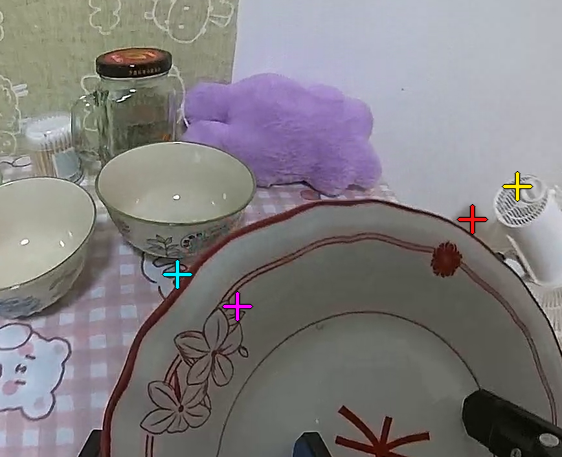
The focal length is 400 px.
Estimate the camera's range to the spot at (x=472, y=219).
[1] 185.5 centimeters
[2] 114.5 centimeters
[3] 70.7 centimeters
3

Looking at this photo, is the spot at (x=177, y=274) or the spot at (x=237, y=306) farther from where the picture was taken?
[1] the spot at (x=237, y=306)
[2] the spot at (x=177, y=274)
2

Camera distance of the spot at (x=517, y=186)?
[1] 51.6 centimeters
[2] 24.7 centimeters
1

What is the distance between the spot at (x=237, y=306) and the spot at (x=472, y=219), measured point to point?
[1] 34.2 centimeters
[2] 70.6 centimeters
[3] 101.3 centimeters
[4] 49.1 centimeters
2

